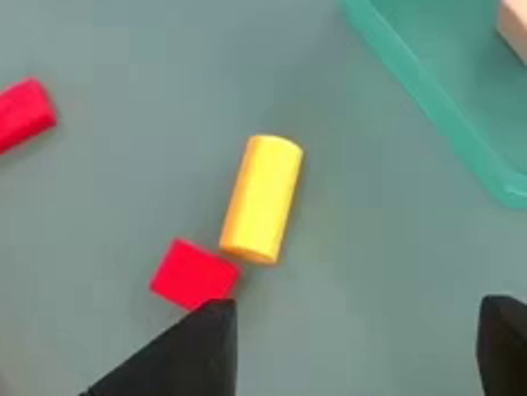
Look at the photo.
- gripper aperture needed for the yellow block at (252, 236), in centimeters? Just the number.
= 2.9
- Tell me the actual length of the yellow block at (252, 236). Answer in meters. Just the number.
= 0.064
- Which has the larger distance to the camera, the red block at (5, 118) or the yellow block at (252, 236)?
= red block
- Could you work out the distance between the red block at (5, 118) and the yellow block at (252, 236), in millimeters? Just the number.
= 175
